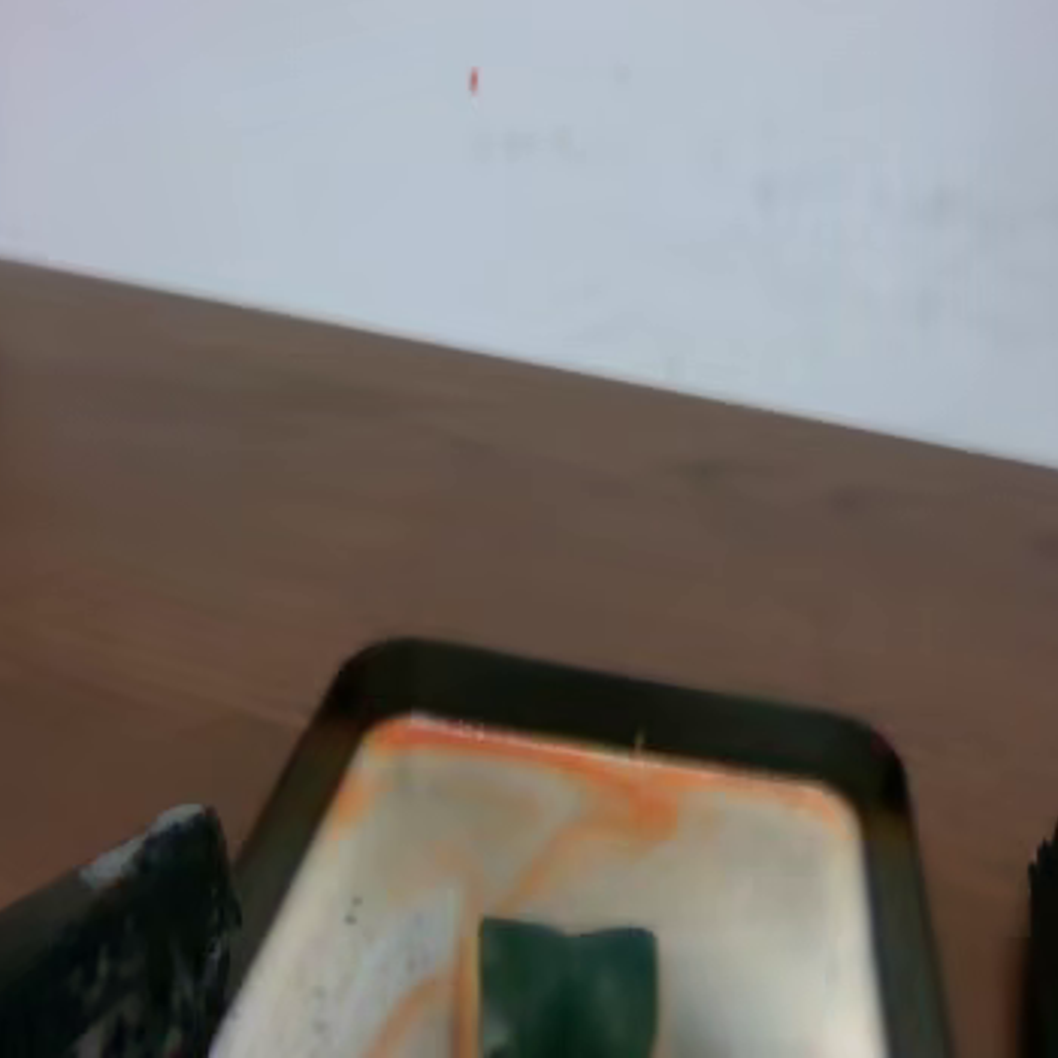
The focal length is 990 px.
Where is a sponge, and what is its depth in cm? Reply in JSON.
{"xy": [563, 983], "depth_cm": 24.8}
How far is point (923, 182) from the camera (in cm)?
53.9
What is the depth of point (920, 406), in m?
0.603
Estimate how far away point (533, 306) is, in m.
0.607
